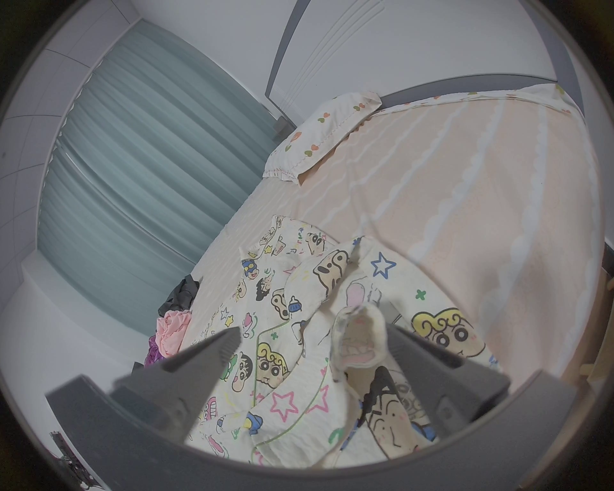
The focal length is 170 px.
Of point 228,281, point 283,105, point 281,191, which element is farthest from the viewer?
point 283,105

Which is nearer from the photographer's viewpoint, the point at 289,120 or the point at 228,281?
the point at 228,281

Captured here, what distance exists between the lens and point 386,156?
9.85 inches

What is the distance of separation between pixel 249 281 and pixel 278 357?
0.174 m

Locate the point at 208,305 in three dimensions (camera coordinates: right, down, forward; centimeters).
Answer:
(-29.4, 17.8, 43.5)

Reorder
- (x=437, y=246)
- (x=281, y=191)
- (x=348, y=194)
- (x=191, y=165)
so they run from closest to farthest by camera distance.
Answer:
1. (x=437, y=246)
2. (x=348, y=194)
3. (x=281, y=191)
4. (x=191, y=165)

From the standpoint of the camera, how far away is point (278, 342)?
6.45 inches

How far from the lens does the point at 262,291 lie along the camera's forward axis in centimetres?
25.9

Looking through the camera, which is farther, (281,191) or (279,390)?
(281,191)

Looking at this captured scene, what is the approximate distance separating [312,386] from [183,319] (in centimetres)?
61.6

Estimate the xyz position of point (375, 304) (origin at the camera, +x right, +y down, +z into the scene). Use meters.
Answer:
(0.055, 0.047, 0.123)

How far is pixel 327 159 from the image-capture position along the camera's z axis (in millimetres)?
433

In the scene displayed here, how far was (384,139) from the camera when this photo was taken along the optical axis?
28.7cm

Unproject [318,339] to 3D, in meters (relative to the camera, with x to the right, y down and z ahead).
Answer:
(0.010, 0.085, 0.137)

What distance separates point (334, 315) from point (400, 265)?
7.4 cm

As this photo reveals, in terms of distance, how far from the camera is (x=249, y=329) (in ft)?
0.719

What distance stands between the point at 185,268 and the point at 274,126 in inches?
66.26

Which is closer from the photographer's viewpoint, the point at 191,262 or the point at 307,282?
the point at 307,282

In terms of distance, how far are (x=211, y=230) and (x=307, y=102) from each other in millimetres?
1359

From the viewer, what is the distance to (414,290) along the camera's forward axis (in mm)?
102

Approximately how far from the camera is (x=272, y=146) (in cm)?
140.4

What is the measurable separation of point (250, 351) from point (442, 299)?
0.217m

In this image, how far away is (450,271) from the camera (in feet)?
0.336
